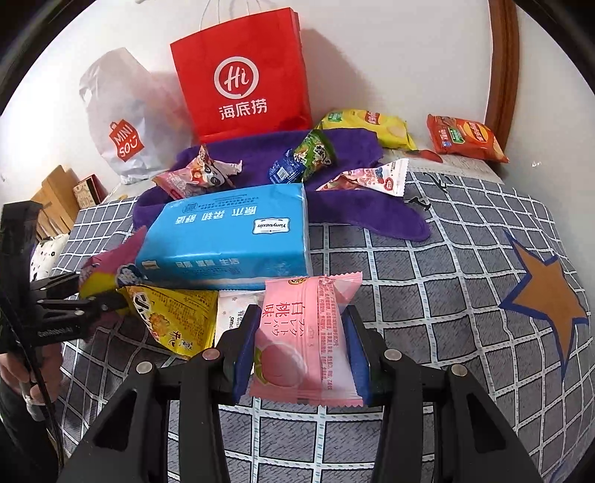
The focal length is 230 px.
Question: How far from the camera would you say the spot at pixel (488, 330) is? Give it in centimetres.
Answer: In this image, the depth of the spot at pixel (488, 330) is roughly 13.7cm.

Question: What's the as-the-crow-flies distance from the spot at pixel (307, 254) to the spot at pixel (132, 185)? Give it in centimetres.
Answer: The distance from the spot at pixel (307, 254) to the spot at pixel (132, 185) is 50.2cm.

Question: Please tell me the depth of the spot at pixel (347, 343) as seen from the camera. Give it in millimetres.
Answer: The camera sees the spot at pixel (347, 343) at a depth of 94mm.

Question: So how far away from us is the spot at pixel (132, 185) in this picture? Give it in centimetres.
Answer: The z-distance from the camera to the spot at pixel (132, 185) is 41.6cm.

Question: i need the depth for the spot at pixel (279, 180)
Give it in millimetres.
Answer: The spot at pixel (279, 180) appears at a camera distance of 290mm.

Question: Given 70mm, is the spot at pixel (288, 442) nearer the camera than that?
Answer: No.

